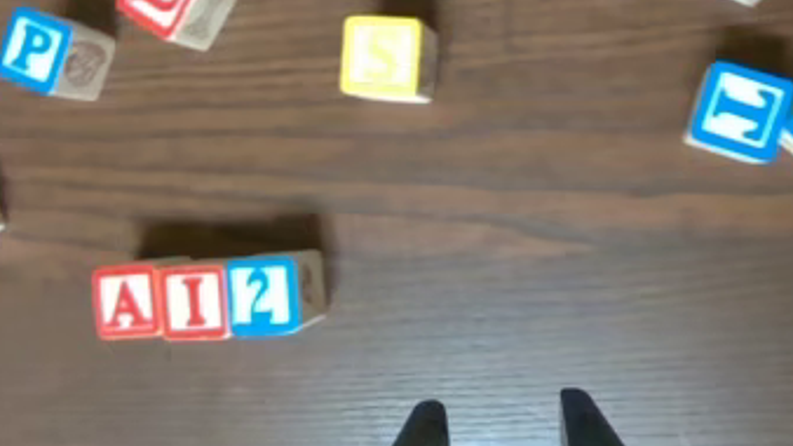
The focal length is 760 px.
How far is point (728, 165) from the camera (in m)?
0.302
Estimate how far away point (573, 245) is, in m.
0.312
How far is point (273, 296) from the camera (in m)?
0.302
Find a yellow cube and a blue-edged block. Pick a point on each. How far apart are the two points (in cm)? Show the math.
Yellow cube: pixel (388, 64), depth ≈ 29.4 cm
Blue-edged block: pixel (742, 104), depth ≈ 27.1 cm
Difference across the image ≈ 13.0 cm
Depth difference = 29.4 - 27.1 = 2.3 cm
Total distance = sqrt(difference across the image^2 + depth difference^2) = sqrt(13.0^2 + 2.3^2) = 13.2 cm
